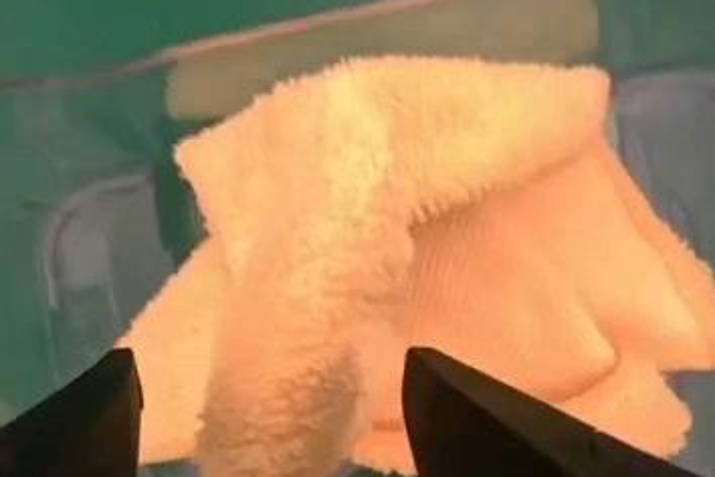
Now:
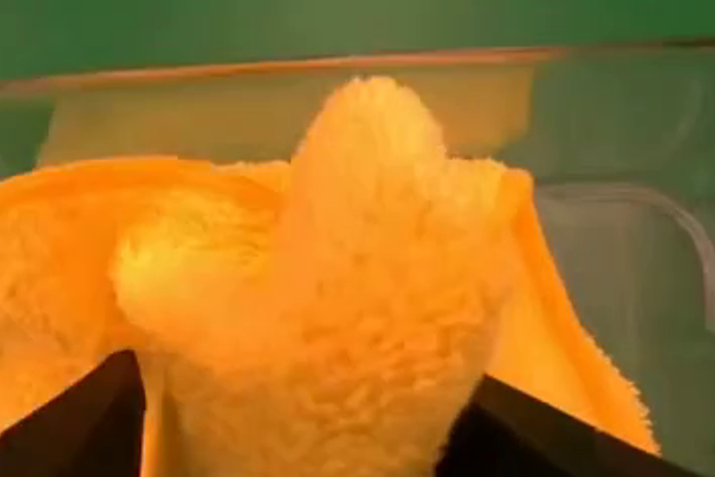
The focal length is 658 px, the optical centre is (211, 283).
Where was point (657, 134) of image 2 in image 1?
[711, 21]
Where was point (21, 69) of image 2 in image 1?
[134, 46]
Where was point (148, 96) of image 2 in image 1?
[241, 53]
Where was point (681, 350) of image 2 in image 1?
out of view
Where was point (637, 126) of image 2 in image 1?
[689, 17]
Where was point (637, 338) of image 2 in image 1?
[701, 212]
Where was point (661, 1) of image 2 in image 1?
out of view
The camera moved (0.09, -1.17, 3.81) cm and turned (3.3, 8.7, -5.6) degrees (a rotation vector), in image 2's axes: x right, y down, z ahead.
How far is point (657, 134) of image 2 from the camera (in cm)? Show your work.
Match in image 1: (711, 21)
Lens distortion: too large to triangulate
Depth by eye: about 17.8 cm
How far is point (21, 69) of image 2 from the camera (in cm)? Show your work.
Match in image 1: (134, 46)
Lens distortion: small
Corrected for the turn = (134, 46) rotated by (-3.3, -8.7, 5.6) degrees = (55, 71)
Shift in x = 55 - 21 = 34 px
Pixels from centre = 55 - 211 = -156 px
Depth = (focal length * move right - pixels from centre * move ahead) / shift = (658 * 0.09 - (-156) * 3.81) / 34 = (59.22 - (-594.36)) / 34 = 653.58 / 34 = 19.2 cm
